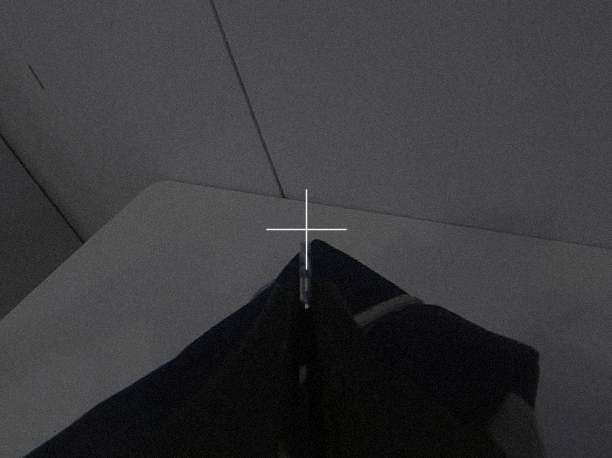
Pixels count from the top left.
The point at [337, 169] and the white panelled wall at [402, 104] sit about 129 millimeters from each other.
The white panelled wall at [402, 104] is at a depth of 455 millimeters.
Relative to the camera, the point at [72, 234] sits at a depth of 1126 millimeters.
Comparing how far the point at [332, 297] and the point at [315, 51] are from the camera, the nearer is the point at [332, 297].
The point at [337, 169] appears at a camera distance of 559 millimeters.
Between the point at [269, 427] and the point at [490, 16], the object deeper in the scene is the point at [490, 16].
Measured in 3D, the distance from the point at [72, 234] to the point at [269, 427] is 1192 millimeters.
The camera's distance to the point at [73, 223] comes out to 1114 millimeters.
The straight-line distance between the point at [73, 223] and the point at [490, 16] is 1022 millimeters.
